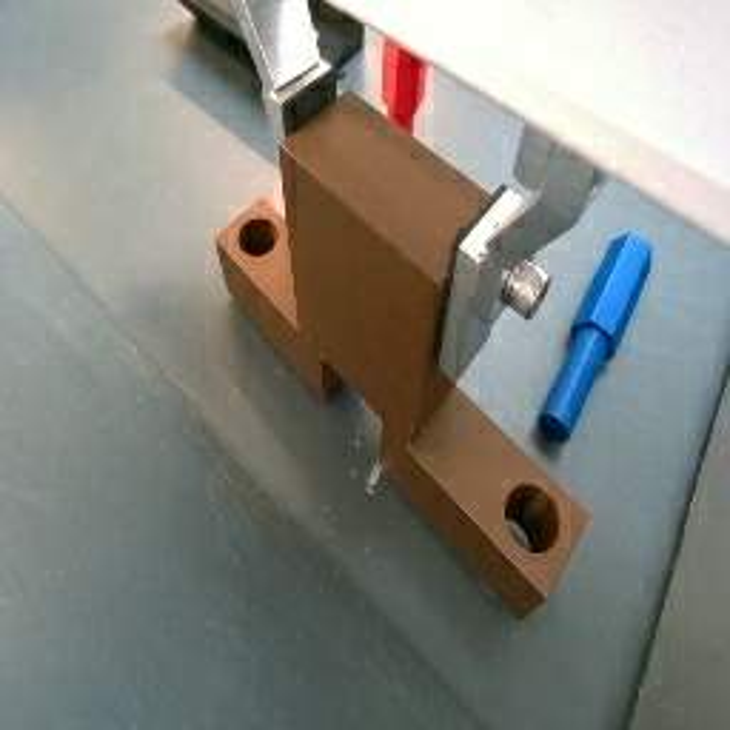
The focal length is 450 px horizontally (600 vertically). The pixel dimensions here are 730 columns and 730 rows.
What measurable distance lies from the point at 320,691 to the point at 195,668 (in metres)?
0.039

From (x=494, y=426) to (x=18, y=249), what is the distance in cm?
24.1

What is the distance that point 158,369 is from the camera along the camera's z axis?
221mm

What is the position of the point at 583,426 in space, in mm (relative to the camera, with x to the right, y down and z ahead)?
(109, 22, 213)

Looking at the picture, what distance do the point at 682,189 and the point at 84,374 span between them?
0.202 metres

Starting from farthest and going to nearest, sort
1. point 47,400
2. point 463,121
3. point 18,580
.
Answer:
point 463,121
point 47,400
point 18,580

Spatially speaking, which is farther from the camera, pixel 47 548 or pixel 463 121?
pixel 463 121

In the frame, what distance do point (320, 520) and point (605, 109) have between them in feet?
0.529

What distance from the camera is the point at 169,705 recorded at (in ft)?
0.368

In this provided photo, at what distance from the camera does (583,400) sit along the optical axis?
20.3 cm

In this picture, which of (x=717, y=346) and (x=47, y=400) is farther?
(x=717, y=346)

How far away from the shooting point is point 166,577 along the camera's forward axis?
0.137 m

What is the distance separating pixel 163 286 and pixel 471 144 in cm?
20.2

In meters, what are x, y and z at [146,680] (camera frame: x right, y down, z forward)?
(-0.054, 0.061, 0.113)

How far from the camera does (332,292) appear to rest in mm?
154

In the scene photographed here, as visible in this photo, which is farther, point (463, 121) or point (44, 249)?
point (463, 121)

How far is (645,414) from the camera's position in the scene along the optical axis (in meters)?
0.216

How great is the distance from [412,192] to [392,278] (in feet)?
0.063

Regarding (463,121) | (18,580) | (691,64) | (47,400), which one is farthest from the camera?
(463,121)

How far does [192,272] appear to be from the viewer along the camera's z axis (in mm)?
245

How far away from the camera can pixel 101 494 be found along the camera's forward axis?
0.481 feet

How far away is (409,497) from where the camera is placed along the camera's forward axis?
0.653 ft

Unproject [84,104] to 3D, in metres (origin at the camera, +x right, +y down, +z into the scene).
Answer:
(-0.186, -0.133, 0.300)
